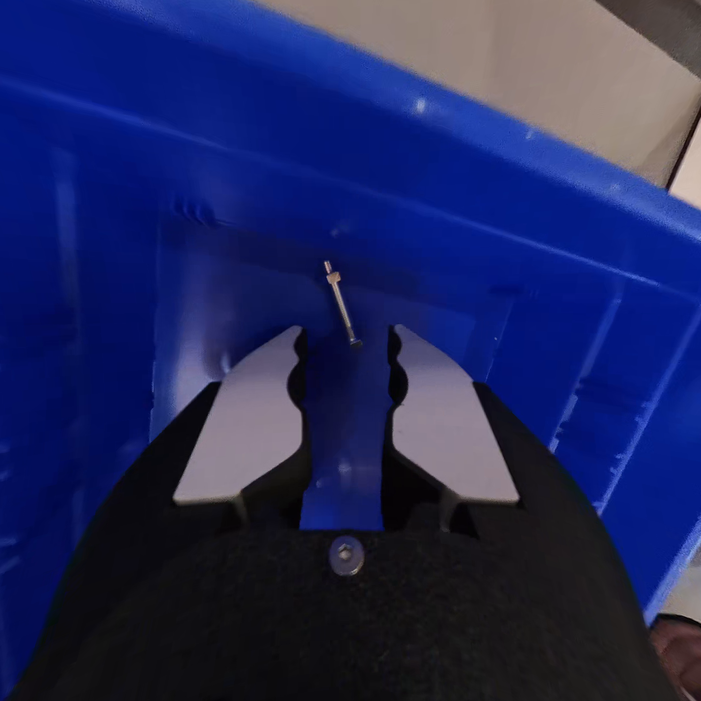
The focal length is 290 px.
**Question:** Compared to the blue bin seen at column 265, row 159, how much farther from the lens is the bolt seen at column 342, row 305? [mm] Leave out the unit.
**Answer:** 80

**Question:** Where along the depth axis is the point at column 308, row 391, counting from the camera? [mm] Leave out the unit.
**Answer:** 157

**Question:** What depth does the camera see the point at column 182, row 647 at? [mm] Leave out the unit.
**Answer:** 40

**Question:** Estimate the distance from the camera to the point at column 671, row 477. [mm] Leave out the unit.
**Answer:** 107

